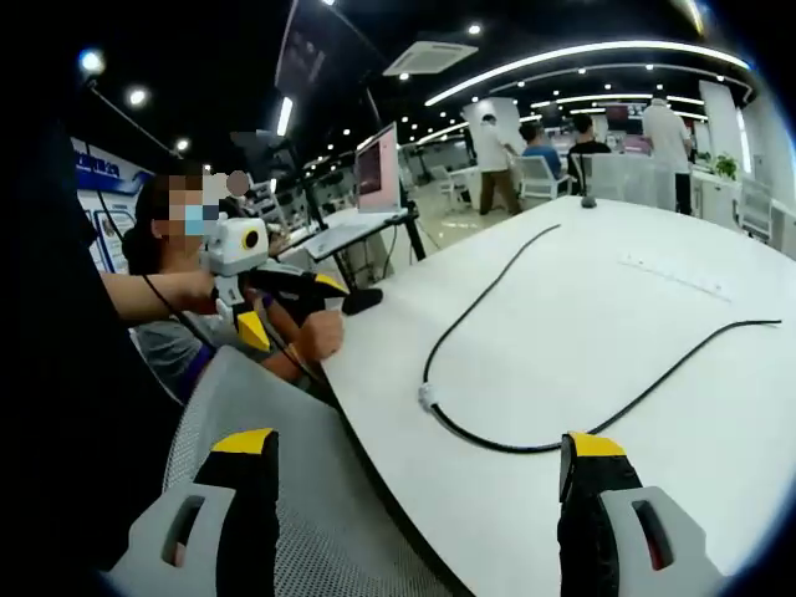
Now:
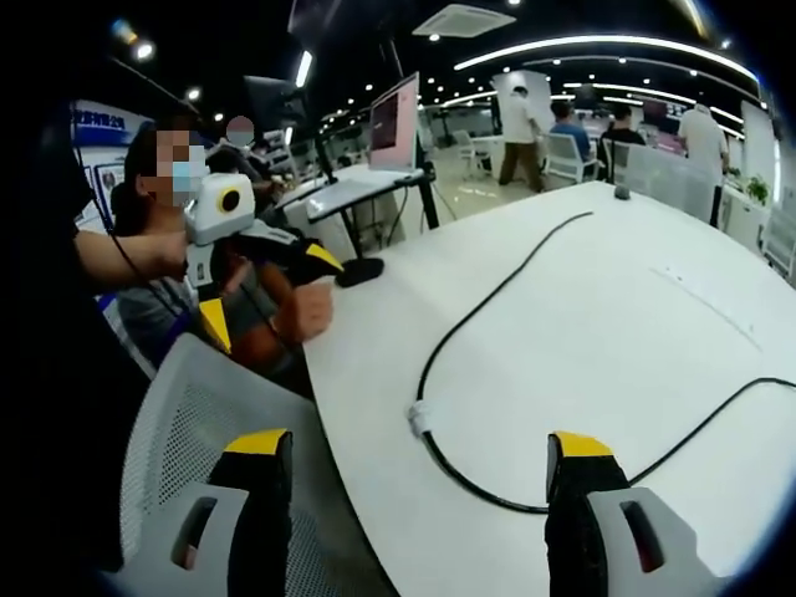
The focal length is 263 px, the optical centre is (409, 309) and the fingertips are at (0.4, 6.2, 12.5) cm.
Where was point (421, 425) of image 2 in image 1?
[429, 399]
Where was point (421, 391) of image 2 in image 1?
[426, 376]
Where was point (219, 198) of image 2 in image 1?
[243, 236]
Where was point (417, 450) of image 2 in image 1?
[427, 421]
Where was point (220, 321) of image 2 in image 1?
[260, 330]
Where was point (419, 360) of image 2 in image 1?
[422, 356]
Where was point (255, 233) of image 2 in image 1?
[269, 268]
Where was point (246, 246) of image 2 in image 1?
[262, 280]
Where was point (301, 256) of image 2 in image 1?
[311, 284]
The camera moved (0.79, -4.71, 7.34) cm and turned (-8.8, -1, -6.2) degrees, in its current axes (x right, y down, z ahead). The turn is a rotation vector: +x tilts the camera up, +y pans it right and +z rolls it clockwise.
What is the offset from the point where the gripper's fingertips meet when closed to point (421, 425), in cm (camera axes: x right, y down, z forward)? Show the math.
Match in image 1: (429, 399)
Lens distortion: small
Without the rotation = (429, 399) rotated by (8.8, 1, 6.2) degrees = (425, 358)
Parallax in y = 358 - 425 = -67 px
Pixels from centre = 358 - 309 = 49 px
Depth = (focal length × move down - pixels from centre × move ahead) / parallax = (263 × (-4.71) - 49 × 7.34) / (-67) = (-1238.73 - 359.66) / (-67) = -1598.39 / (-67) = 23.9 cm
Right of the camera ≈ 1.1 cm
Down from the camera ≈ 11.3 cm
From the fingertips = (right, down, depth) - fingertips = (1.1, 11.3, 23.9) - (0.4, 6.2, 12.5) = (0.7, 5.1, 11.4) cm
Would closing now pinch that exact spot? no
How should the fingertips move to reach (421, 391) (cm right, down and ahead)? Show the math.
Match in image 1: (426, 376)
Lens distortion: small
Without the rotation = (426, 376) rotated by (8.8, 1, 6.2) degrees = (425, 336)
Parallax in y = 336 - 391 = -55 px
Pixels from centre = 336 - 309 = 27 px
Depth = (focal length × move down - pixels from centre × move ahead) / parallax = (263 × (-4.71) - 27 × 7.34) / (-55) = (-1238.73 - 198.18) / (-55) = -1436.91 / (-55) = 26.1 cm
Right of the camera ≈ 1.2 cm
Down from the camera ≈ 8.5 cm
From the fingertips = (right, down, depth) - fingertips = (1.2, 8.5, 26.1) - (0.4, 6.2, 12.5) = (0.8, 2.3, 13.6) cm
Would closing now pinch that exact spot? no
